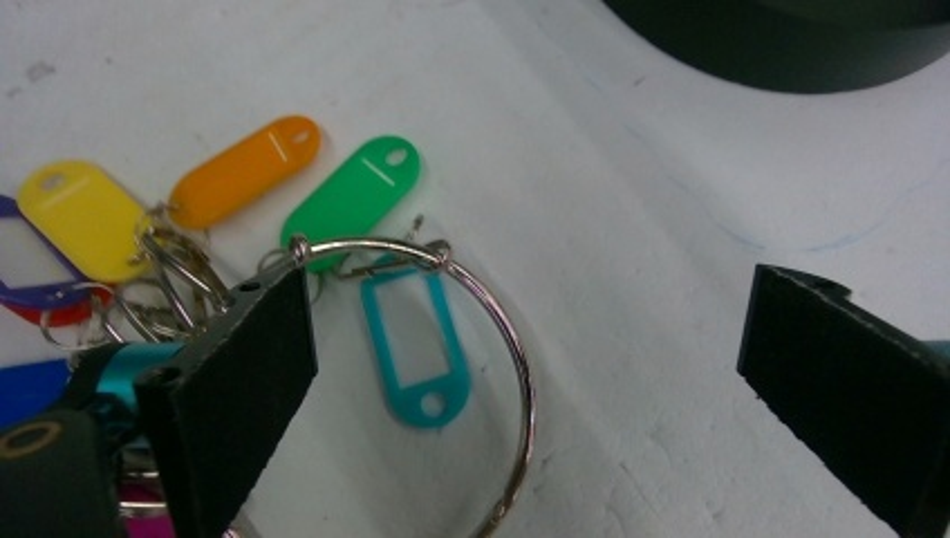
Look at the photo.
Edge to edge, how wide is the orange tag at pixel <240, 169>?

17 mm

How wide is the yellow tag at pixel <77, 220> from the gripper's point of view?

24 mm

What is the true length of the orange tag at pixel <240, 169>, not its size in pixels?

48 mm

What width must the gripper clear to close on the green tag at pixel <352, 196>?

19 mm

Whats the length of the green tag at pixel <352, 196>

39 mm

The yellow tag at pixel <77, 220> from the teal tag at pixel <408, 359>, distance?

101 mm

camera to the green tag at pixel <352, 196> distance pls

139 mm

Depth reading at the orange tag at pixel <240, 169>?

138 mm

